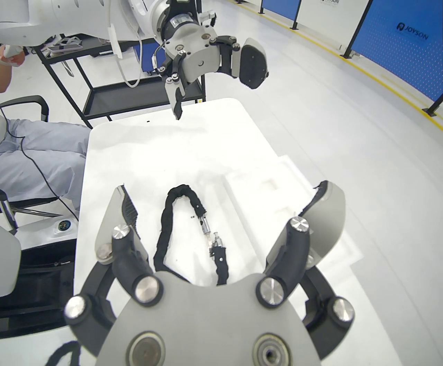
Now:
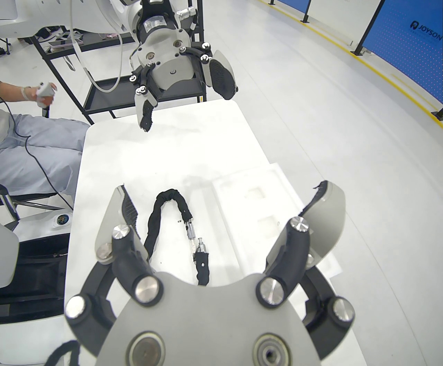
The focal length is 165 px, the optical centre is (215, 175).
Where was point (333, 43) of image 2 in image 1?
[323, 48]
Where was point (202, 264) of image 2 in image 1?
[221, 259]
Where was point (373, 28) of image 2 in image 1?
[361, 31]
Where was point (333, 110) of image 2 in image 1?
[327, 110]
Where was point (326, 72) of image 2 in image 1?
[318, 75]
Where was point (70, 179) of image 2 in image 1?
[72, 182]
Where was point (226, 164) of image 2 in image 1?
[236, 159]
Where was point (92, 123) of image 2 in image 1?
[91, 128]
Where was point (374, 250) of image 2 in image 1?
[379, 243]
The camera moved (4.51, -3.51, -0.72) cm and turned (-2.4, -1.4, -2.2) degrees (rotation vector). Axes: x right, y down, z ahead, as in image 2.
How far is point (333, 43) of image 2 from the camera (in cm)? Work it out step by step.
Match in image 1: (323, 48)
Lens distortion: too large to triangulate
Depth by eye: about 256.5 cm
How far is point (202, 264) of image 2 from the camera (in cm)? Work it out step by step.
Match in image 1: (221, 259)
Lens distortion: small
Corrected for the turn = (221, 259) rotated by (2.4, 1.4, 2.2) degrees = (222, 251)
Shift in x = 222 - 202 = 20 px
Pixels from centre = 222 - 215 = 7 px
Depth = (focal length * move right - pixels from centre * move ahead) / shift = (165 * 4.51 - 7 * (-0.72)) / 20 = (744.15 - (-5.04)) / 20 = 749.19 / 20 = 37.5 cm
